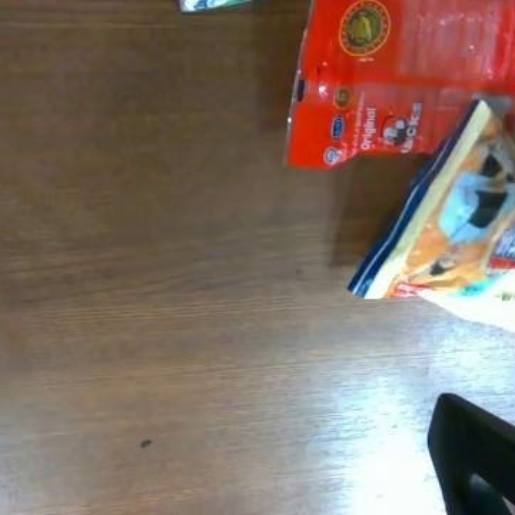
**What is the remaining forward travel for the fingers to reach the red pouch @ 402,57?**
21.6 cm

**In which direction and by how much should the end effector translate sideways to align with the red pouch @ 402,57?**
right 11.2 cm

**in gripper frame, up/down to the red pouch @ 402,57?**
up 5.9 cm

